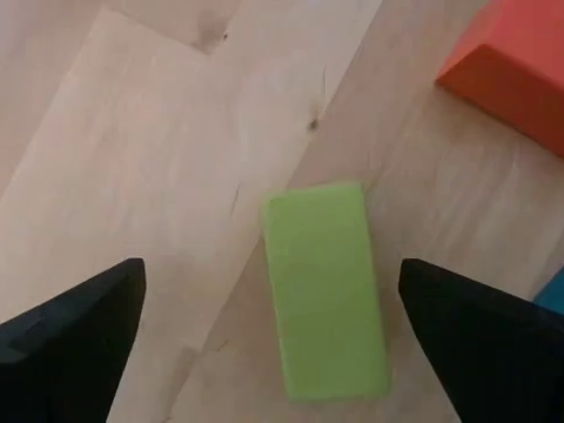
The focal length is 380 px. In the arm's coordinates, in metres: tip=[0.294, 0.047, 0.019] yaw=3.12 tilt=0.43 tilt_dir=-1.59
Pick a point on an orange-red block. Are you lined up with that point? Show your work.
Orange-red block: at (526, 66)
Spot straight below the gripper: (271, 282)
Error right in the image: about 0.074 m
Error up in the image: about 0.062 m
Image right, in the arm's axes = (cos(yaw), sin(yaw)) = (cos(3.12), sin(3.12)) = (-1.000, 0.022)
Image up, in the arm's axes = (-sin(yaw), cos(yaw)) = (-0.022, -1.000)
Move = error right * image right + error up * image up = 0.074 * (-1.000, 0.022) + 0.062 * (-0.022, -1.000) = (-0.075, -0.060) m
Target = tip + move = (0.294, 0.047) + (-0.075, -0.060) = (0.219, -0.013) m
Distance to move = sqrt((-0.075)^2 + (-0.060)^2) = 0.096 m
Lined up (within 0.02 m)? 0.096 >= 0.02, so no
